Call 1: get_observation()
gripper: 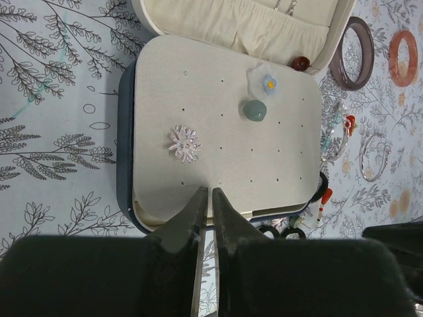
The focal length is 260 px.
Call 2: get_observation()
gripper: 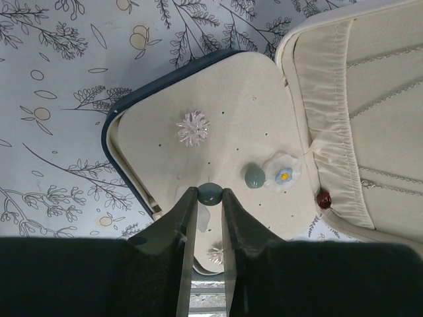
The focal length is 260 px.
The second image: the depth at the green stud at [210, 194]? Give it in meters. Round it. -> 0.14
